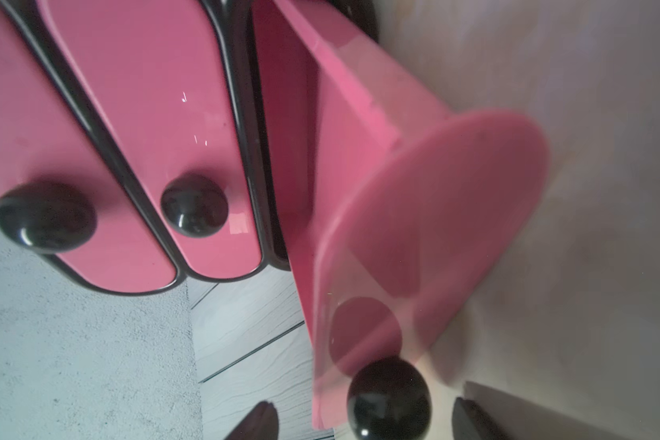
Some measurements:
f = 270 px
distance, fingertips to the round black knob: 1.7 centimetres
